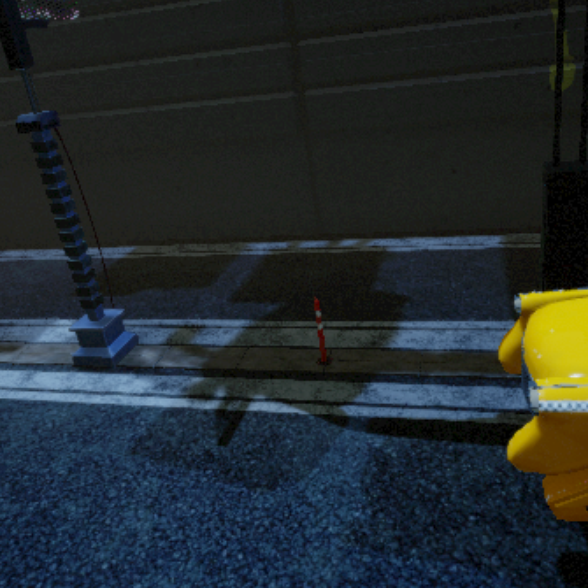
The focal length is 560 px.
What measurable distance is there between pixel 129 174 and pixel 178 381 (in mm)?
6640

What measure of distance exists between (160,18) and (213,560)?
31.9 feet

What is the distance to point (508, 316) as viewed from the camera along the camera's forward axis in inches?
317

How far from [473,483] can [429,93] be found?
7.21 m

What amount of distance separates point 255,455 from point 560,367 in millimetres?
3406

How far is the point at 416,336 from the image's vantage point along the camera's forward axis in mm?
7948

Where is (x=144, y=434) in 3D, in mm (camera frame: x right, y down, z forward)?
(-1739, 1628, 6895)

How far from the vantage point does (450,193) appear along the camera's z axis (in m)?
10.9

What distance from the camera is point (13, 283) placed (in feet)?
40.1

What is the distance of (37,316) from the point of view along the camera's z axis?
10464mm

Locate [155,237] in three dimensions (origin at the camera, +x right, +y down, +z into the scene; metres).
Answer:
(-3.22, -1.37, 13.33)

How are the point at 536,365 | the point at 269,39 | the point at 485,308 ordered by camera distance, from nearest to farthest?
the point at 536,365, the point at 485,308, the point at 269,39

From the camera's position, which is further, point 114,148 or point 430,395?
point 114,148

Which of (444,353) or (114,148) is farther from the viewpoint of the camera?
(114,148)

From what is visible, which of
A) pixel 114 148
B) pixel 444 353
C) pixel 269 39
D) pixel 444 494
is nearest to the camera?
pixel 444 494

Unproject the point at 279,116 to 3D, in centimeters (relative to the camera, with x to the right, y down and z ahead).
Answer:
(-25, -356, 1098)

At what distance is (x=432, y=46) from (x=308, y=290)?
4.90 m

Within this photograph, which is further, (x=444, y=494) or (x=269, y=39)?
(x=269, y=39)

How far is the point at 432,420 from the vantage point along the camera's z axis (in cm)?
632

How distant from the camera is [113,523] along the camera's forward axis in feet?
18.7

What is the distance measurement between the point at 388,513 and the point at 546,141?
778 centimetres

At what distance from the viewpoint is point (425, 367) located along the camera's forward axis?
719 cm

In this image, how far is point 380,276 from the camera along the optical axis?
993cm
